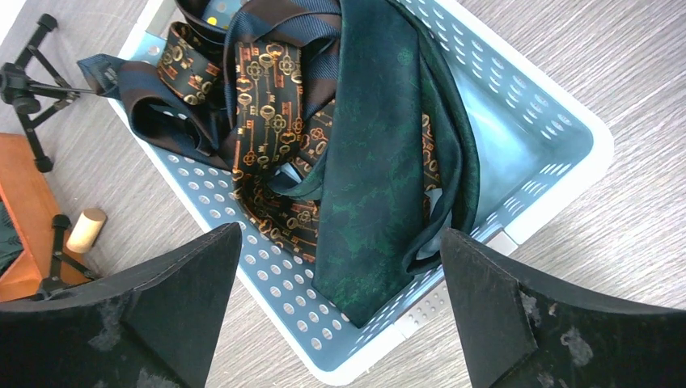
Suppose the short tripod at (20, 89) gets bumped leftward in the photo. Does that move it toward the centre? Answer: no
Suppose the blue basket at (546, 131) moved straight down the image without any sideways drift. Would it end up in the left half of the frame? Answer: no
